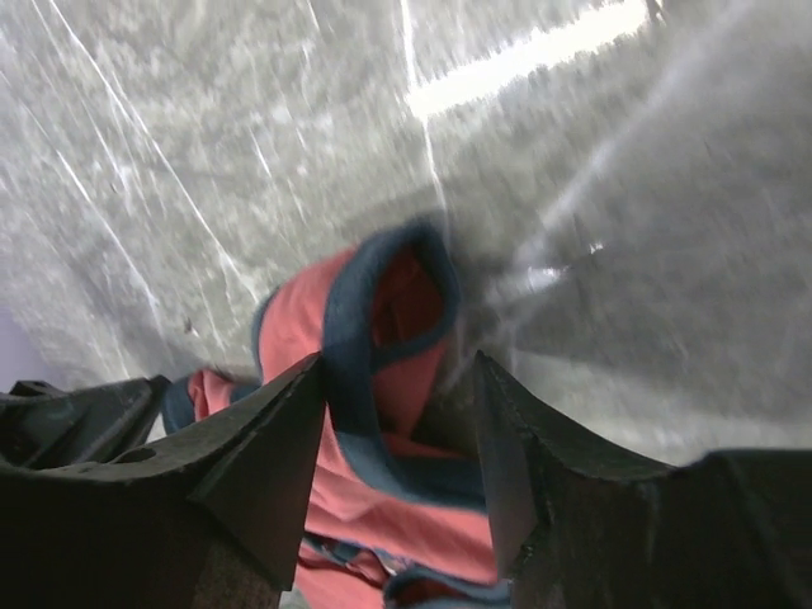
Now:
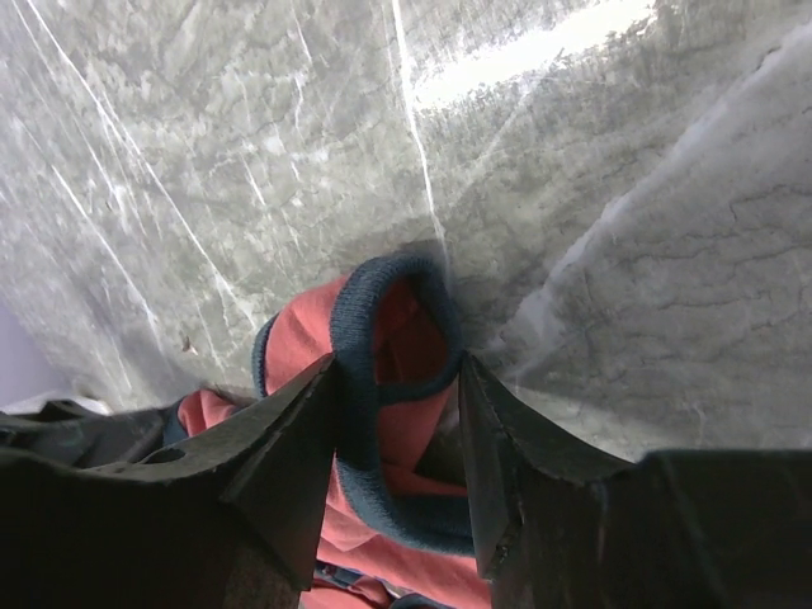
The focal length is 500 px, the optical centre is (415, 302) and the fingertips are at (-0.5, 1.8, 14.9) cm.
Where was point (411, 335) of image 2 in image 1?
[412, 291]
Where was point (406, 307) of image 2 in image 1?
[408, 268]
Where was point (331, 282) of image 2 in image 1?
[333, 252]
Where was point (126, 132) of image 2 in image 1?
[134, 111]
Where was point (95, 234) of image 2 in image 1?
[99, 218]
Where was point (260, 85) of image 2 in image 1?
[268, 55]
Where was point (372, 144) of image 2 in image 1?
[375, 106]
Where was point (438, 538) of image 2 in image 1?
[437, 490]
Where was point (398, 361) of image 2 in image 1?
[399, 318]
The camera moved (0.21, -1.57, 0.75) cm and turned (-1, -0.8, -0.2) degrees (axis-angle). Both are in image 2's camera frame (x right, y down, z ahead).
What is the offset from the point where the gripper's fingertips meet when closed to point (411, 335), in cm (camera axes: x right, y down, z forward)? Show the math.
Match in image 1: (412, 291)
Lens distortion: small
With the camera's turn undone = (412, 291) rotated by (1, 0.8, 0.2) degrees = (419, 282)
Parallax in y = 282 − 335 = -53 px
Pixels from centre = 282 − 302 = -20 px
Depth = (focal length × move down − pixels from centre × move ahead) / parallax = (500 × (-1.57) − (-20) × 0.75) / (-53) = (-785 − (-15)) / (-53) = -770 / (-53) = 14.5 cm
Right of the camera = (x − centre x) × depth / focal length = (411 − 415) × 14.5 / 500 = -0.1 cm
Down from the camera = (y − centre y) × depth / focal length = (335 − 302) × 14.5 / 500 = 1.0 cm
Offset = (right, down, depth) − fingertips = (-0.1, 1.0, 14.5) − (-0.5, 1.8, 14.9) = (0.4, -0.8, -0.4) cm
Between the fingers? yes
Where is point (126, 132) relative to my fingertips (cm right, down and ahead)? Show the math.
Match in image 1: (134, 111)
Lens distortion: small
With the camera's turn undone = (134, 111) rotated by (1, 0.8, 0.2) degrees = (142, 101)
Parallax in y = 101 − 132 = -31 px
Pixels from centre = 101 − 302 = -201 px
Depth = (focal length × move down − pixels from centre × move ahead) / parallax = (500 × (-1.57) − (-201) × 0.75) / (-31) = (-785 − (-150.75)) / (-31) = -634.25 / (-31) = 20.5 cm
Right of the camera ≈ -12.0 cm
Down from the camera ≈ -7.0 cm
Offset = (right, down, depth) − fingertips = (-12.0, -7.0, 20.5) − (-0.5, 1.8, 14.9) = (-11.5, -8.8, 5.6) cm
Between the fingers? no
